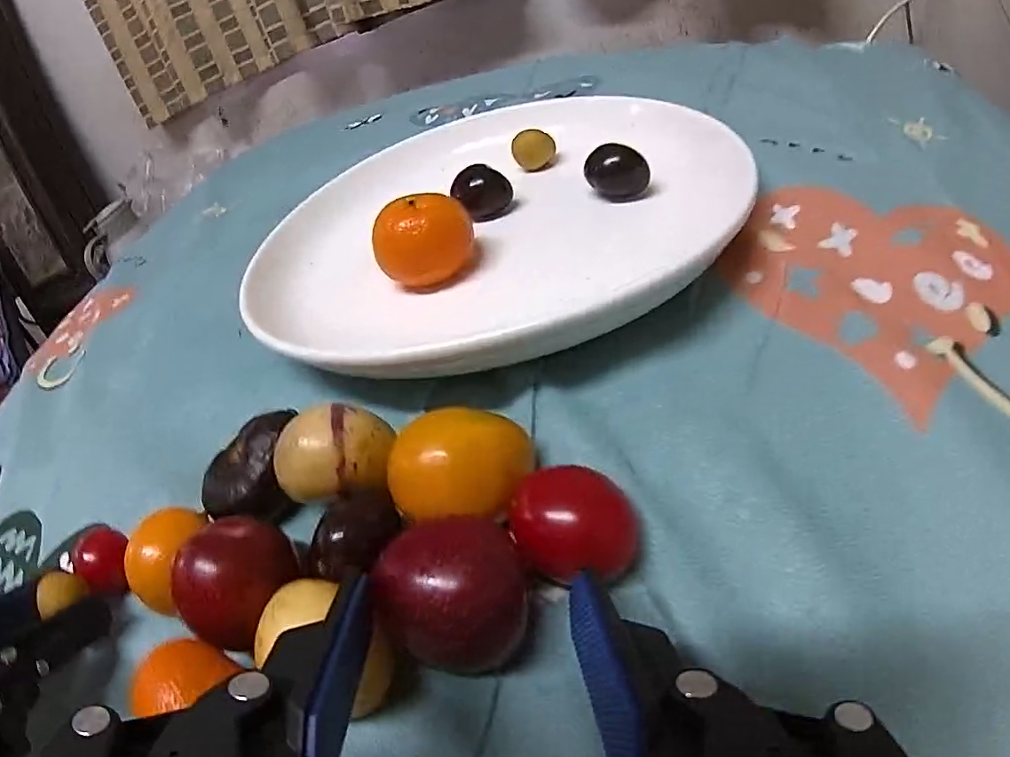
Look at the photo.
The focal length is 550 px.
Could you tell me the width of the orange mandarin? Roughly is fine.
approximately 0.04 m
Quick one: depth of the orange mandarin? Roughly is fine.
approximately 0.22 m
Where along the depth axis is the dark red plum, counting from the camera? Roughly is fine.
approximately 0.11 m
